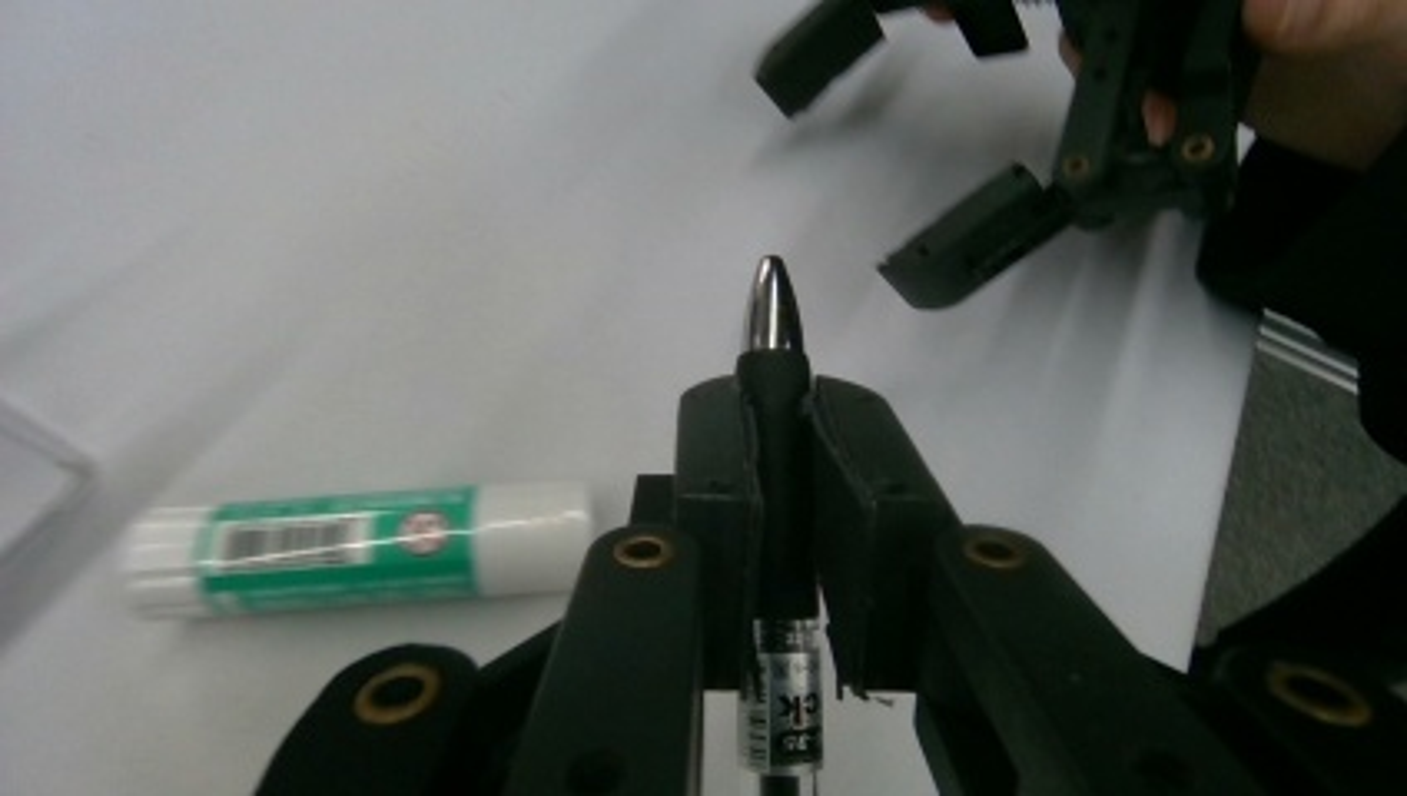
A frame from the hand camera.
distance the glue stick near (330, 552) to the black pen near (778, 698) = 0.108 meters
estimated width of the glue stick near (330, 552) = 0.023 meters
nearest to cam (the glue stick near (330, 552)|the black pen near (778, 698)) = the black pen
